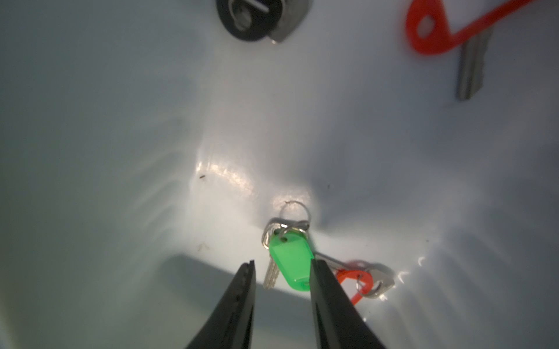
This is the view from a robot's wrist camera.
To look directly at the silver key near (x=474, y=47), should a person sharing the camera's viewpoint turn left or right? Right
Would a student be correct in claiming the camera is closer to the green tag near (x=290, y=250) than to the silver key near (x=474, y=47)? No
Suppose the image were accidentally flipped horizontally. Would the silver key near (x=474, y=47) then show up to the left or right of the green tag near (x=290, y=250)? Left
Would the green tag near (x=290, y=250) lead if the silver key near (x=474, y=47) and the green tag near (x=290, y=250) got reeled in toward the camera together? No
